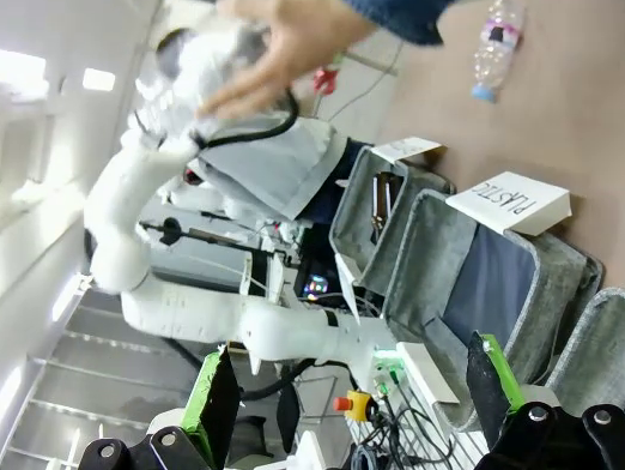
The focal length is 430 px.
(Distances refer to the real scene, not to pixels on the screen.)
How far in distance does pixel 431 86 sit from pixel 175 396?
3.37m

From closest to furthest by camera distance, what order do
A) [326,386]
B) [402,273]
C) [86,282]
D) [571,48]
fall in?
[571,48] → [402,273] → [326,386] → [86,282]

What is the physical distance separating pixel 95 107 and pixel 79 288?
1811 millimetres

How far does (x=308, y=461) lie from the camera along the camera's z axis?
111.3cm

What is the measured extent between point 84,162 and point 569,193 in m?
4.25

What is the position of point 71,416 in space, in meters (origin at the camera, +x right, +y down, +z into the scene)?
(-1.860, 1.357, 2.783)

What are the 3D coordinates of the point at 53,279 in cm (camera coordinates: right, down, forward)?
(-230.4, 37.6, 339.8)

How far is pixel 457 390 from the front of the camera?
516mm

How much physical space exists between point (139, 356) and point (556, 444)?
161.79 inches

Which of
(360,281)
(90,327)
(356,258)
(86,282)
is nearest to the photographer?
(360,281)

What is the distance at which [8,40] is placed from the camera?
2106 millimetres

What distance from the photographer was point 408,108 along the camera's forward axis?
3.063 feet

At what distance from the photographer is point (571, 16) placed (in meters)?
0.47

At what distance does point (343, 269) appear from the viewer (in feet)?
2.66

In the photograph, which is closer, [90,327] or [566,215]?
[566,215]

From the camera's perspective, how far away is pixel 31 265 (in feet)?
9.73

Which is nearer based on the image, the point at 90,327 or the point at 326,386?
the point at 326,386

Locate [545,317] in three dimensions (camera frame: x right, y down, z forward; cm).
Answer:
(22.3, 7.8, 37.3)

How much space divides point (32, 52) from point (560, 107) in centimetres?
321.5

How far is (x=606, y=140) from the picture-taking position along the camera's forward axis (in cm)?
40.8

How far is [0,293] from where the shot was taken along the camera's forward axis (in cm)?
246.5

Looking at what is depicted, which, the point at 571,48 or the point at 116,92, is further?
the point at 116,92

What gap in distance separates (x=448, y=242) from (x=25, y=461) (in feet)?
10.18
